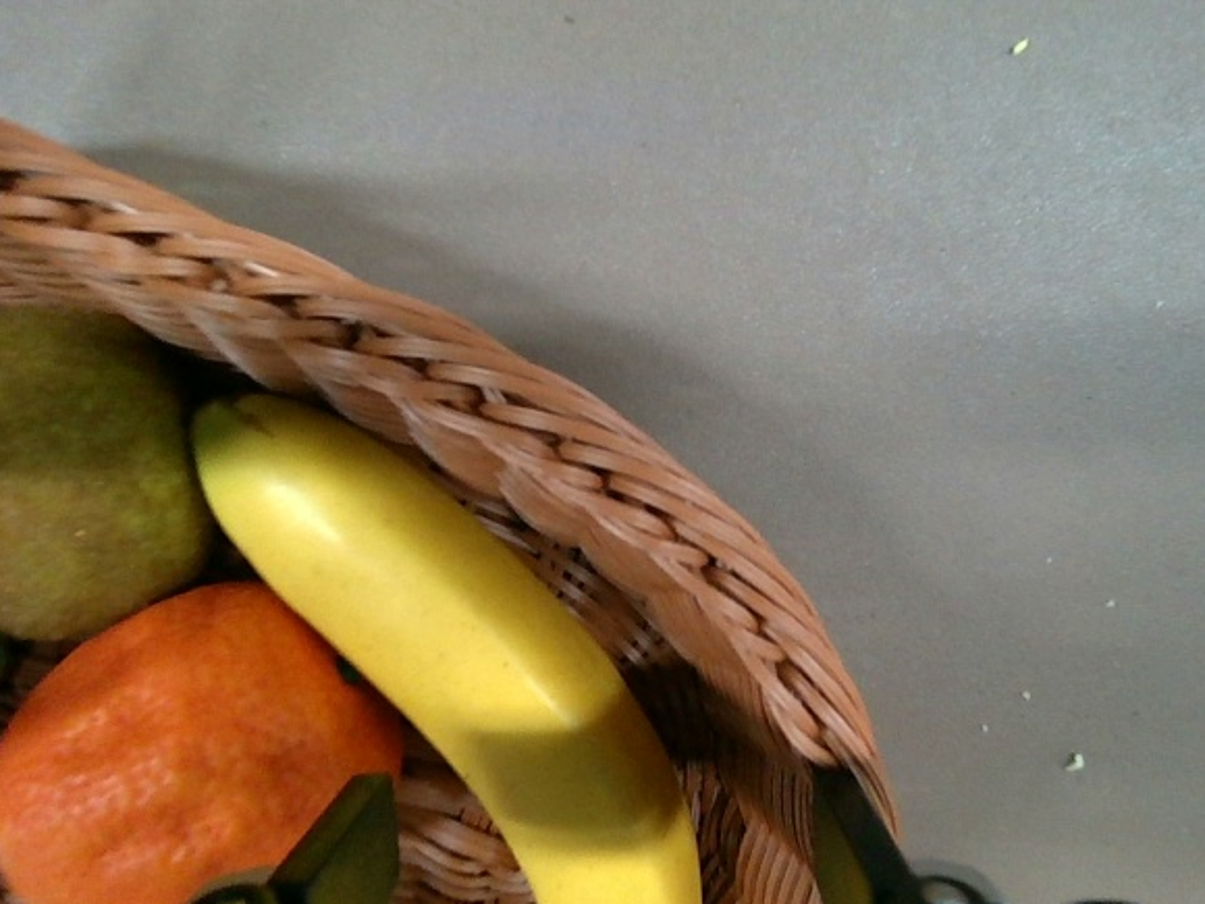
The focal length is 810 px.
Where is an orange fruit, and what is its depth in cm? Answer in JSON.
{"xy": [175, 757], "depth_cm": 14.3}
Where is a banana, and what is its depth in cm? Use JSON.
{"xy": [372, 551], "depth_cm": 15.4}
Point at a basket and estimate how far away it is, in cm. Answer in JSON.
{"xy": [715, 634], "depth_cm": 14.7}
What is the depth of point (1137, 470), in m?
0.196
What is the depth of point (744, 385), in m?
0.195
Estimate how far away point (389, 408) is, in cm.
15.5
